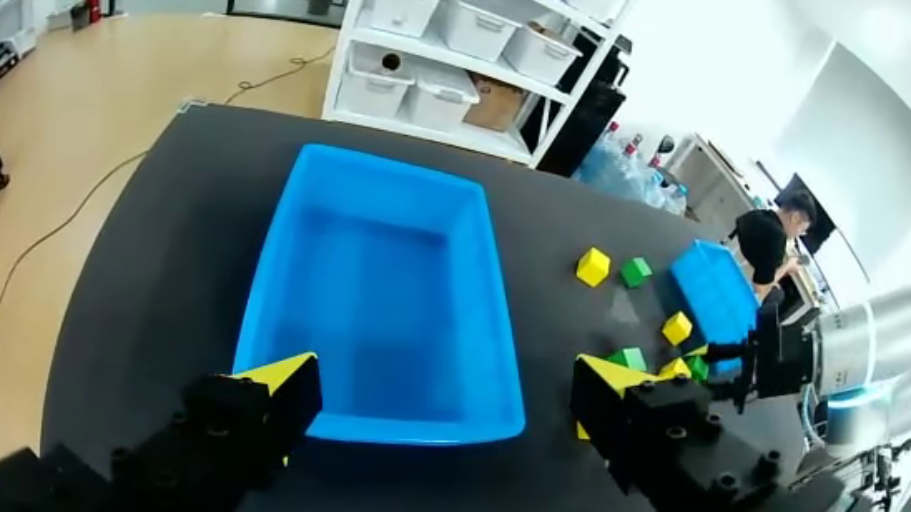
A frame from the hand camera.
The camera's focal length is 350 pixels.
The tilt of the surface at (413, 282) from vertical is 90 degrees.
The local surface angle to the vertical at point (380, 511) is 90 degrees.
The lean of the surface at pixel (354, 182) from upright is 2 degrees.
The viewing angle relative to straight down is 45 degrees.
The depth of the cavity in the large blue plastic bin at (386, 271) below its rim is 6.8 centimetres.
